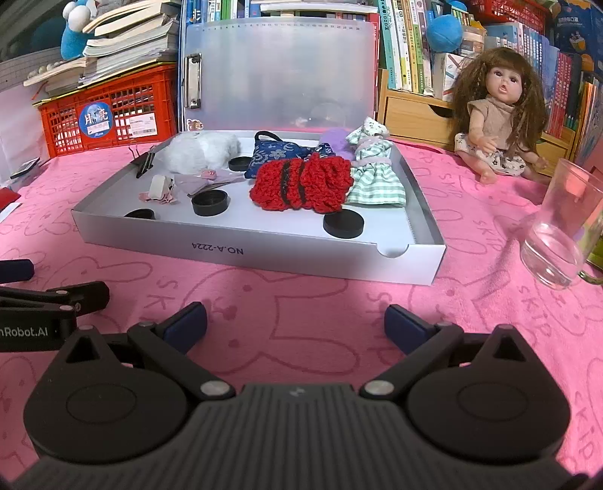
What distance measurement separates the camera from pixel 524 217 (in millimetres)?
266

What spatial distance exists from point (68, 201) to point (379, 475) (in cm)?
40.8

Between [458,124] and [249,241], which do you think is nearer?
[249,241]

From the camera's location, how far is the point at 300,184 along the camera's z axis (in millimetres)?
221

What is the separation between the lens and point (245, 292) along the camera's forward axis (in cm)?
17.4

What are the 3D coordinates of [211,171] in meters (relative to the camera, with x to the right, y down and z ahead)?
(-0.091, -0.072, 0.279)

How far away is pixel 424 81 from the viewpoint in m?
0.453

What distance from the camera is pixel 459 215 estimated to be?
263 millimetres

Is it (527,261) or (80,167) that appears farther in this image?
(80,167)

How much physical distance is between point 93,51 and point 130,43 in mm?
94

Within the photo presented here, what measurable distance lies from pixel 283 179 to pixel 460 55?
455 millimetres

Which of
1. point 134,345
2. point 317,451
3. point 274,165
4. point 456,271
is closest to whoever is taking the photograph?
point 317,451

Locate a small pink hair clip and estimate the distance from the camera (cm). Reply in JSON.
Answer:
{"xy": [160, 190], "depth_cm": 24.6}

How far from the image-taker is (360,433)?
0.042m

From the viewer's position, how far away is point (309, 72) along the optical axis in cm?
40.5

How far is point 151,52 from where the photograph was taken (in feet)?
1.123

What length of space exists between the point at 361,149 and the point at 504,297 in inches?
7.24

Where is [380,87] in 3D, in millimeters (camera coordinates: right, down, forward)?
(143, -266, 422)
